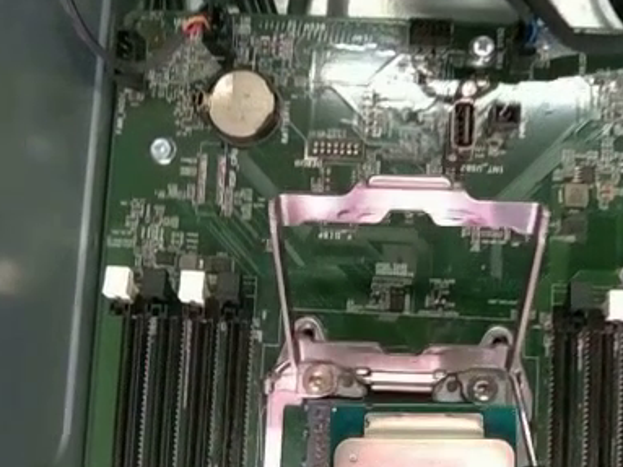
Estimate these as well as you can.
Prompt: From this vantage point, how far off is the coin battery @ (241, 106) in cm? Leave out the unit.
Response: 19.2

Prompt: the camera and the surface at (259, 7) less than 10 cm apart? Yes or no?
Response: No.

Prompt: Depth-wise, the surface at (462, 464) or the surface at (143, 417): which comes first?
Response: surface at (462, 464)

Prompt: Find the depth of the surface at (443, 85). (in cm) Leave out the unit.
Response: 19.2

